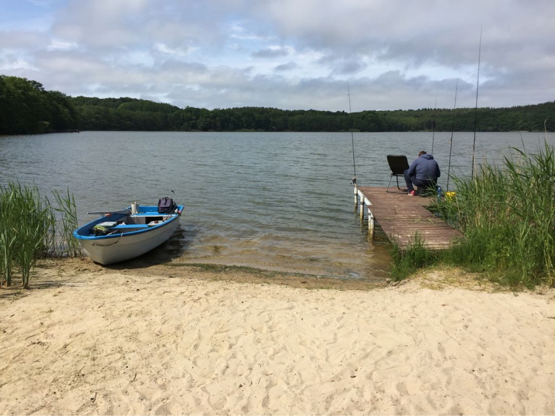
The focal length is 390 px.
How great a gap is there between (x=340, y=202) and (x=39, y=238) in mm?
10085

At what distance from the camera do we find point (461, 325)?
4.18m

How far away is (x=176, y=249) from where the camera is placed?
8867mm

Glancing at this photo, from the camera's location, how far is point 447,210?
338 inches

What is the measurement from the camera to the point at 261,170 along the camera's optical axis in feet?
78.9

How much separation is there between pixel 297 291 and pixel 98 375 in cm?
311

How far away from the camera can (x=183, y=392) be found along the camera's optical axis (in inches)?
124

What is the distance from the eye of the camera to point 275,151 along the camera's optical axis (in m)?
39.2

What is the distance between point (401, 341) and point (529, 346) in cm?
118

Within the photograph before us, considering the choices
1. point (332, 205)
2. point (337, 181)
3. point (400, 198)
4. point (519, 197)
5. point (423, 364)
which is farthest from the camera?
point (337, 181)

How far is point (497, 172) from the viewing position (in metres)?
7.06

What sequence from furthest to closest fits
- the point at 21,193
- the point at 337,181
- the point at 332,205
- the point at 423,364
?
the point at 337,181 → the point at 332,205 → the point at 21,193 → the point at 423,364

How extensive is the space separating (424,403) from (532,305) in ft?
7.94

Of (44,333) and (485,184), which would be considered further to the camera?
(485,184)

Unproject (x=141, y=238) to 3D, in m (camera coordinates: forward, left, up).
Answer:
(7.80, 2.75, -0.62)

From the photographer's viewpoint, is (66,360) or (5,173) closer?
(66,360)

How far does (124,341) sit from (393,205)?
7747mm

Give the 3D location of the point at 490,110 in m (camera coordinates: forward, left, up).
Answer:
(58.84, -32.42, 14.82)

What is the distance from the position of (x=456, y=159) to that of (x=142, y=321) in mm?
28220

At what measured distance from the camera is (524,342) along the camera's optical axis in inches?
149

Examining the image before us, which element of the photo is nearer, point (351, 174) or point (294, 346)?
point (294, 346)

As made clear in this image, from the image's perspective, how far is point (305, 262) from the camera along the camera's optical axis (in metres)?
7.90

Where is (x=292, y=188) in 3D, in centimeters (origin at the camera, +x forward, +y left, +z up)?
(1719, -67, 86)
